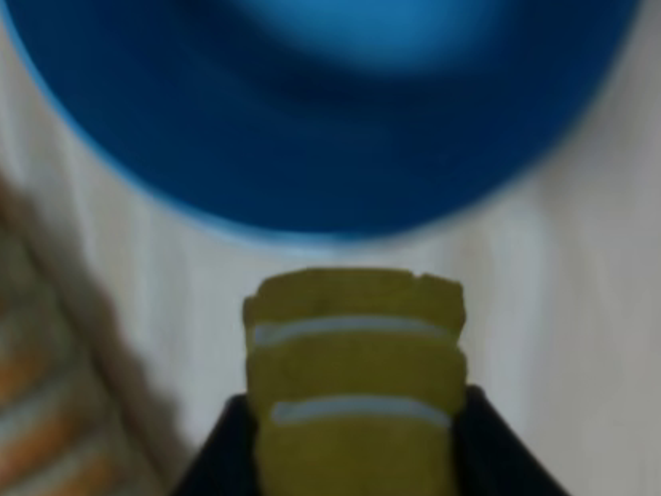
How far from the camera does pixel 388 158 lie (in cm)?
20.4

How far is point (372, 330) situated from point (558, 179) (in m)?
0.137

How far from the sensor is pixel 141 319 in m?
0.249

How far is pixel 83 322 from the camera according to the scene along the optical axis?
25.2 cm

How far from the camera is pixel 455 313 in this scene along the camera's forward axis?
108mm

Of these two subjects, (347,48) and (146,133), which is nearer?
(146,133)

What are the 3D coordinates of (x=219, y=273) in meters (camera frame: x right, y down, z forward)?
(-0.028, 0.006, 0.241)

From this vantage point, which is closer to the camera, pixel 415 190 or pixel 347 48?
pixel 415 190

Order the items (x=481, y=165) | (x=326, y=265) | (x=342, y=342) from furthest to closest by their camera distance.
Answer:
(x=326, y=265) → (x=481, y=165) → (x=342, y=342)

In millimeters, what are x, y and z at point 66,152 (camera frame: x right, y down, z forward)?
(-65, -23, 236)

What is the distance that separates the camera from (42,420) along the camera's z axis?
23.2 cm

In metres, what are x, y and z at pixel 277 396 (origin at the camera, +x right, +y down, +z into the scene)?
(-0.005, 0.015, 0.100)

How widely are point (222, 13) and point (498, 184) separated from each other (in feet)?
0.266

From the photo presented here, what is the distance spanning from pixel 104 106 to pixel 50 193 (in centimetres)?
6.4

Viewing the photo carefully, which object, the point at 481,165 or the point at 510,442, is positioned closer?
the point at 510,442

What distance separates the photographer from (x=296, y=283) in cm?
10.7

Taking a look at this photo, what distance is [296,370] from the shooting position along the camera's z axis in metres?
0.100

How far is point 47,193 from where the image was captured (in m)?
0.240

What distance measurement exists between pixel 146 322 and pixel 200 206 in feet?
0.259

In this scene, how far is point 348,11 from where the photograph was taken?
216 millimetres

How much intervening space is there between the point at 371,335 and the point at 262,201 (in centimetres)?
9.2

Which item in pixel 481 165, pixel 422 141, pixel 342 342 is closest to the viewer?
pixel 342 342

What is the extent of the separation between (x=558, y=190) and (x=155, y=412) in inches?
4.67
